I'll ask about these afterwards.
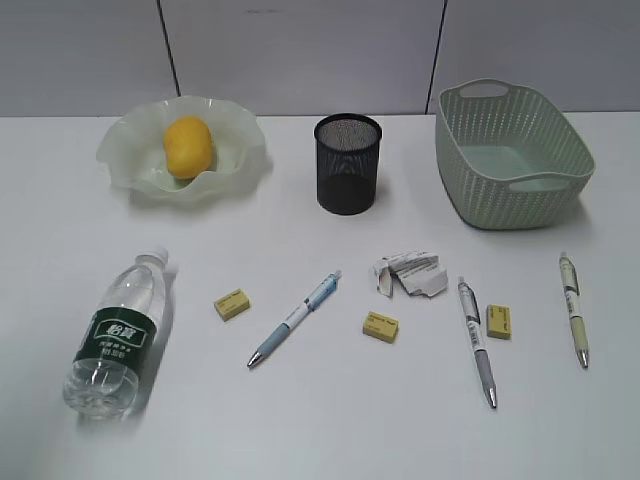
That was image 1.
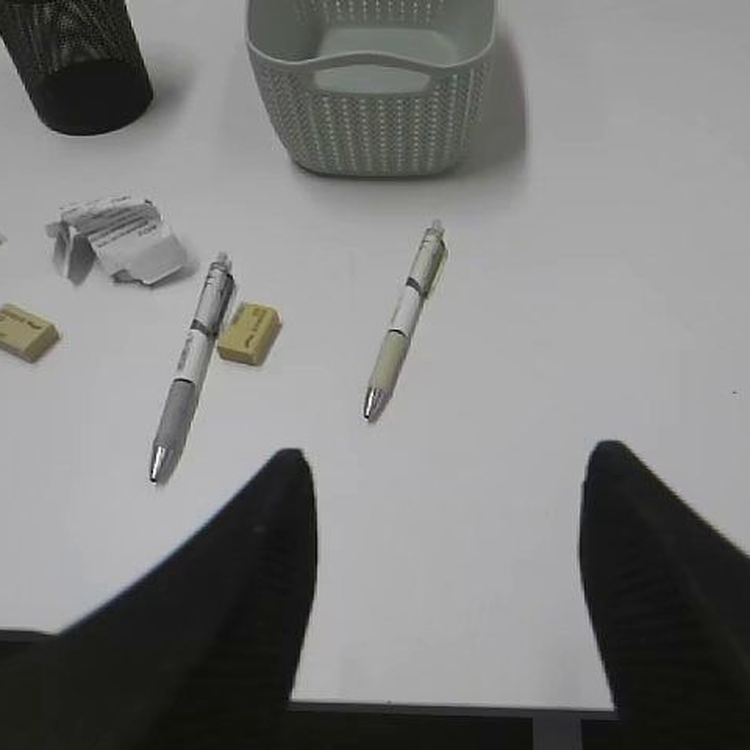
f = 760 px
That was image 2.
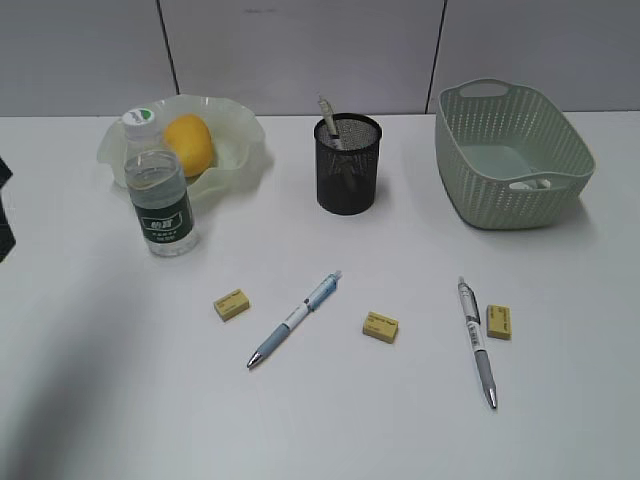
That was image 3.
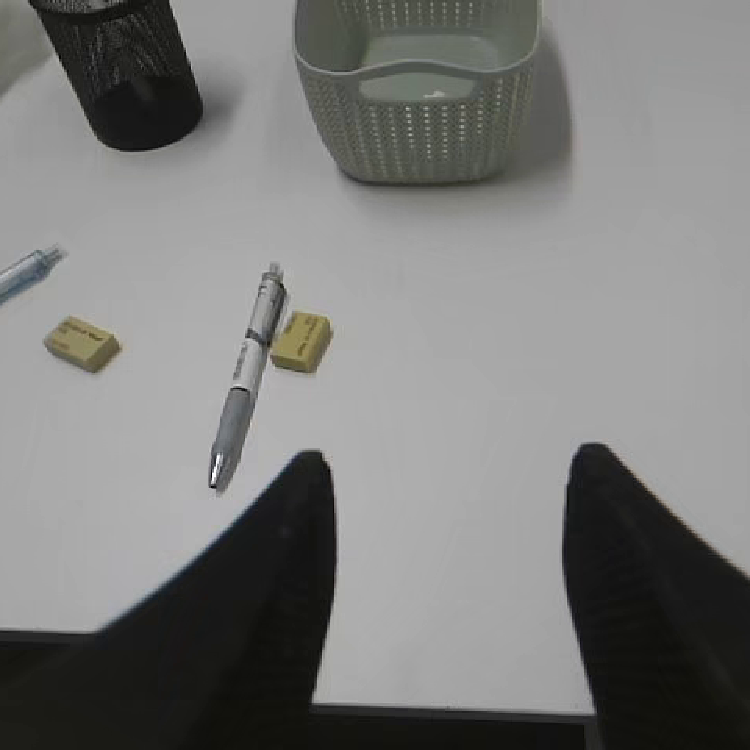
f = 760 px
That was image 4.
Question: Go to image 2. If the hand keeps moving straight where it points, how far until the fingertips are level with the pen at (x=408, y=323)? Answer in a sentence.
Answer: The approach-axis offset between the TCP and the pen at (x=408, y=323) is 287 mm.

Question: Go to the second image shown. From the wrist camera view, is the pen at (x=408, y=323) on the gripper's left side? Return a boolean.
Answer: true

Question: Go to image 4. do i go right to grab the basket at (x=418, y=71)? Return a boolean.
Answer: false

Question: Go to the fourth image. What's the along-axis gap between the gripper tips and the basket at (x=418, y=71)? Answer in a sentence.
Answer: The basket at (x=418, y=71) lies ahead of the gripper tips, along the gripper axis, by 358 mm.

